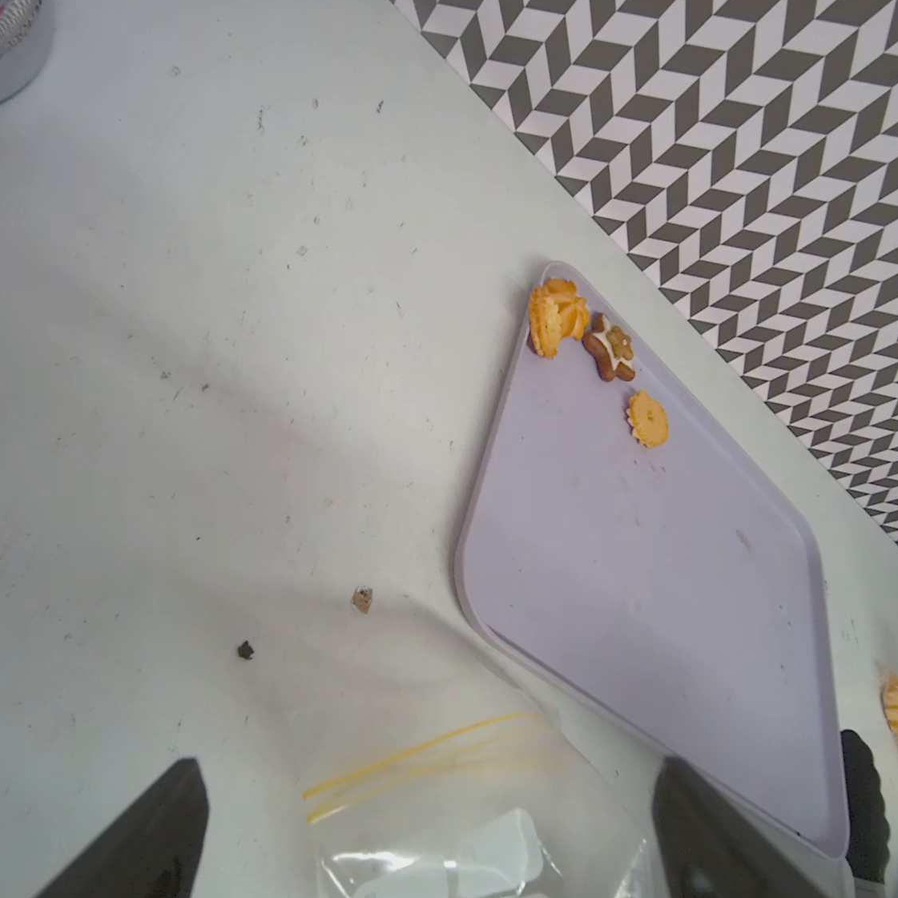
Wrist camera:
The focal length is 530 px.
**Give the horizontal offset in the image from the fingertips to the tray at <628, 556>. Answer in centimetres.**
That's 15.7 centimetres right.

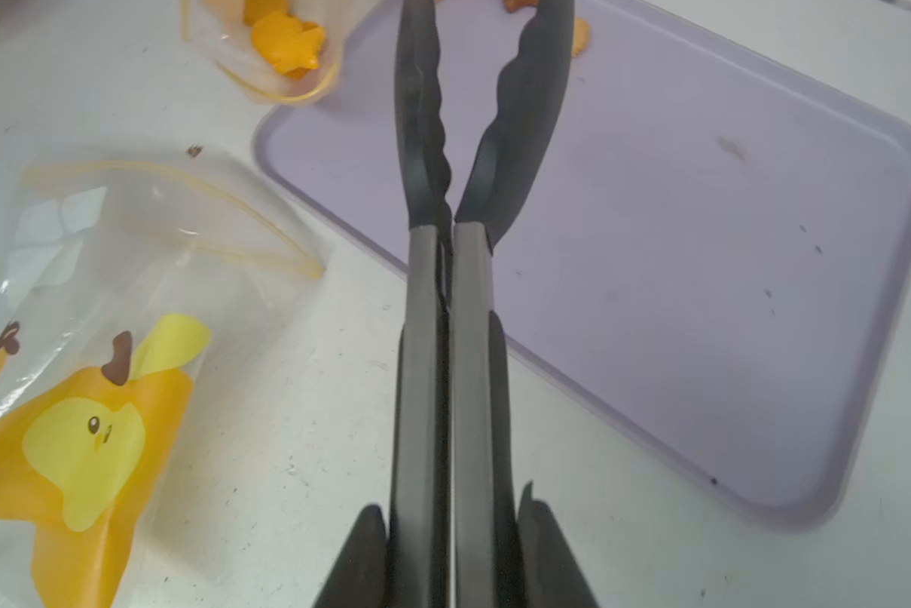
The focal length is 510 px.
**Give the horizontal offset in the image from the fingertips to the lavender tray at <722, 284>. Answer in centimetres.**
That's 18.7 centimetres right.

